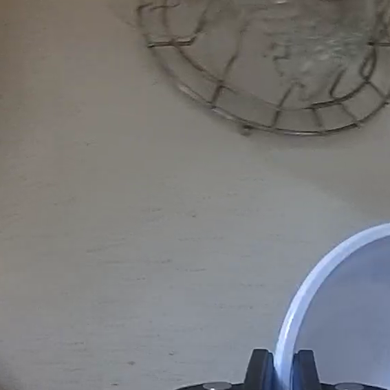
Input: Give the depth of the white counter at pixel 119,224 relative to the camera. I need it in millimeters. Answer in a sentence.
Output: The estimated depth of the white counter at pixel 119,224 from the camera is 238 mm.
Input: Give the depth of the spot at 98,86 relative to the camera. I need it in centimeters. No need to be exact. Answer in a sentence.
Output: The spot at 98,86 has a depth from the camera of 27 cm.
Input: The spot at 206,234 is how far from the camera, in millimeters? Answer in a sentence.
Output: The spot at 206,234 appears at a camera distance of 243 mm.
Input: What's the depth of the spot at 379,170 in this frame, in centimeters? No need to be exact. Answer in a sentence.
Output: The spot at 379,170 sits 28 cm from the camera.
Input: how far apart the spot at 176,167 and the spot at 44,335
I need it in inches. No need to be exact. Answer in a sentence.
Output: The actual distance between the spot at 176,167 and the spot at 44,335 is close to 4 in.
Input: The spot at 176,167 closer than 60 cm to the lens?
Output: yes
